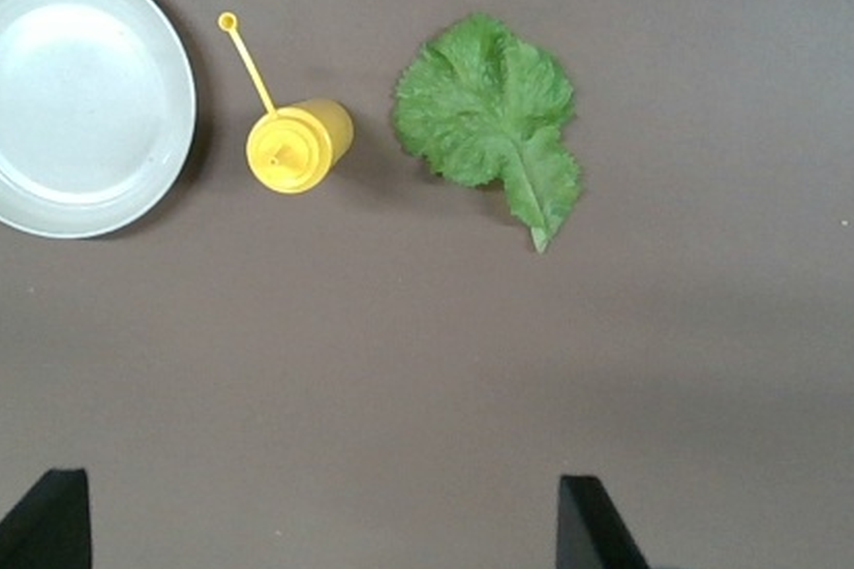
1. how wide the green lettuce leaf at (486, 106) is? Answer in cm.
14.4
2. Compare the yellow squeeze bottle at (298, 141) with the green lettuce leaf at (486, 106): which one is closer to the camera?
yellow squeeze bottle
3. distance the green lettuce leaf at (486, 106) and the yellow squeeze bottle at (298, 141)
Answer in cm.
17.7
